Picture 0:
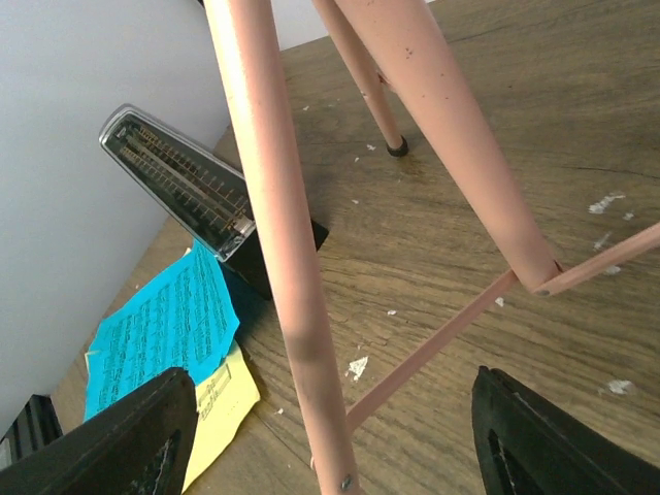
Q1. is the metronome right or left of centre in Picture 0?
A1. left

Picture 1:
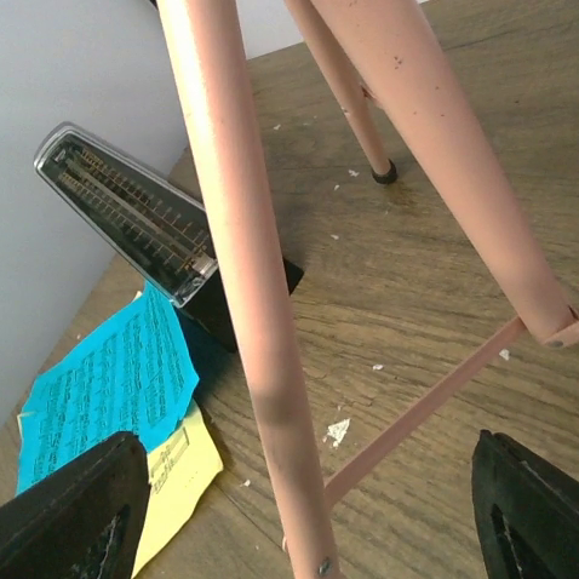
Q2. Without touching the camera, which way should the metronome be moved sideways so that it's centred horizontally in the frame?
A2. right

